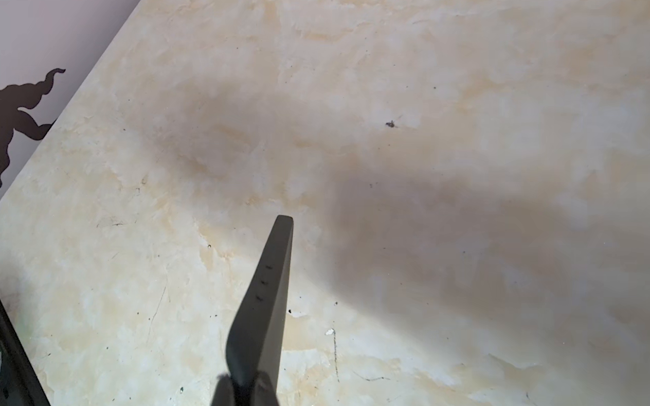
the camera and the spot at pixel x=84, y=256 less than 71 cm apart?
[1] No
[2] Yes
2
Distance of the spot at pixel x=541, y=71 from the lens?
[1] 32 cm
[2] 149 cm
[3] 69 cm
[4] 15 cm
1
What is the depth value of the spot at pixel x=529, y=229?
[1] 19 cm
[2] 13 cm
[3] 28 cm
3
What's farther from the viewpoint: the spot at pixel x=295, y=359 or the spot at pixel x=56, y=52?
[1] the spot at pixel x=295, y=359
[2] the spot at pixel x=56, y=52
2
So how far is the spot at pixel x=295, y=359 from the spot at pixel x=529, y=229?
[1] 19 cm
[2] 29 cm
1
what is distance of the spot at pixel x=459, y=234 to the camera
[1] 51 cm
[2] 29 cm
2
Is it more than 20 cm from the camera to the spot at pixel x=275, y=188?
[1] Yes
[2] No
1
